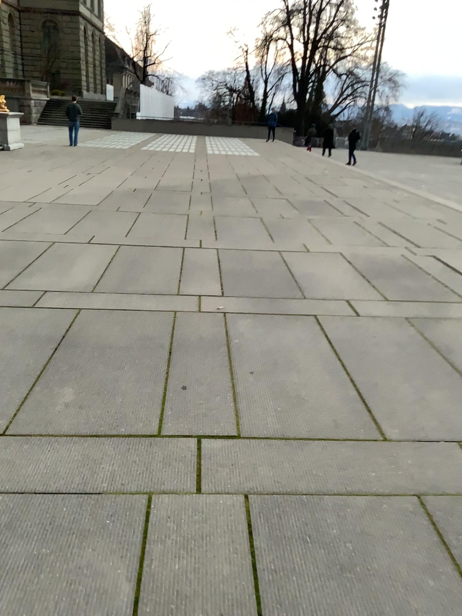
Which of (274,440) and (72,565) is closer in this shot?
(72,565)

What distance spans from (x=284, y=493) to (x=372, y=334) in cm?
190

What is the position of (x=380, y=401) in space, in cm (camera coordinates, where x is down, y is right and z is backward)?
(57, 85, -288)

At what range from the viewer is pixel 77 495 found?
2.07 metres

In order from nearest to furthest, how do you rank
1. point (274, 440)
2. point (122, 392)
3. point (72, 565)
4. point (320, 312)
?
point (72, 565) → point (274, 440) → point (122, 392) → point (320, 312)

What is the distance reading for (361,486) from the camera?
2.21 meters

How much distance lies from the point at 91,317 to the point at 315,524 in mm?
2386

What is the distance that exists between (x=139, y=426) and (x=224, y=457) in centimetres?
47

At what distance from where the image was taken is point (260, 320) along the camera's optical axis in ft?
12.8

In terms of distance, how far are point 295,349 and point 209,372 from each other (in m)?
0.69

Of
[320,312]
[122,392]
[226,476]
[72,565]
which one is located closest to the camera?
[72,565]

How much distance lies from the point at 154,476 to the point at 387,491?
1.00m

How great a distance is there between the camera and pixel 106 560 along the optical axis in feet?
5.81

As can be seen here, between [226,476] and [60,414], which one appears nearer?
[226,476]

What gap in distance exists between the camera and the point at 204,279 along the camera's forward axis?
4.73 metres

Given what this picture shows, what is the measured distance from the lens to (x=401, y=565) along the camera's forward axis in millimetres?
1818

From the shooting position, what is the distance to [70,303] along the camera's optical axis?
159 inches

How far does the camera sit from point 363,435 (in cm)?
257

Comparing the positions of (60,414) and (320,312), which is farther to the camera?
(320,312)

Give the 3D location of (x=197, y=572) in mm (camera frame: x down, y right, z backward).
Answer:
(933, -113, -1753)

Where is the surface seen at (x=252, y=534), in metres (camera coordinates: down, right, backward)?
(0.88, 0.09, -1.93)

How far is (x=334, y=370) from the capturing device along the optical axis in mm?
3199

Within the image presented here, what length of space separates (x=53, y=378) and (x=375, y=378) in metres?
1.93
